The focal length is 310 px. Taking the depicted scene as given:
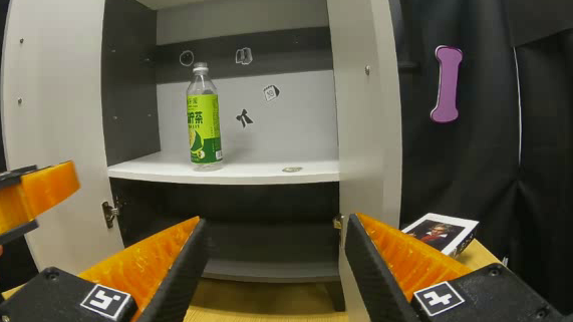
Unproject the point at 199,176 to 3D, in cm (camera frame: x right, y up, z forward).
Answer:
(-14.3, -3.1, 48.9)

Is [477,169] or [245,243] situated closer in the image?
[245,243]

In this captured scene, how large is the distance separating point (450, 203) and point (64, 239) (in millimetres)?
1093

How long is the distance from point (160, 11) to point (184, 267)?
32.11 inches

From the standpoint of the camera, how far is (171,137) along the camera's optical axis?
0.770 metres

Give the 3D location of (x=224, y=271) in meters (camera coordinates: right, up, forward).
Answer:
(-0.107, -0.231, 0.506)

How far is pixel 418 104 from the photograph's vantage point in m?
0.866

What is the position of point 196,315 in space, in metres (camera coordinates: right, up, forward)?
(-0.162, -0.347, 0.485)

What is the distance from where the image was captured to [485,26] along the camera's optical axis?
0.768 m

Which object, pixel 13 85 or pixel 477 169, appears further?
pixel 477 169

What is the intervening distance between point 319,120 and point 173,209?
1.586 feet

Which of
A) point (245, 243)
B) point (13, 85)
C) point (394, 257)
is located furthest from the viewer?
point (245, 243)

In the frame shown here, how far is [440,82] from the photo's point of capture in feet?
2.763

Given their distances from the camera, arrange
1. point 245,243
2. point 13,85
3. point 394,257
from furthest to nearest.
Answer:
point 245,243, point 13,85, point 394,257

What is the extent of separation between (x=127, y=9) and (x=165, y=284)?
685 mm

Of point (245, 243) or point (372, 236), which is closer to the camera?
point (372, 236)

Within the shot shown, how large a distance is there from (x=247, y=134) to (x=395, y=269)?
26.14 inches

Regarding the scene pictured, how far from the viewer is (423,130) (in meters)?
0.886

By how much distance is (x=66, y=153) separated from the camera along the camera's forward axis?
410mm

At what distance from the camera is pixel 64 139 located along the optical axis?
1.320ft

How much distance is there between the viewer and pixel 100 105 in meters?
0.503

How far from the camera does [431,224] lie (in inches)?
23.06

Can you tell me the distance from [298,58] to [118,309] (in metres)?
0.696
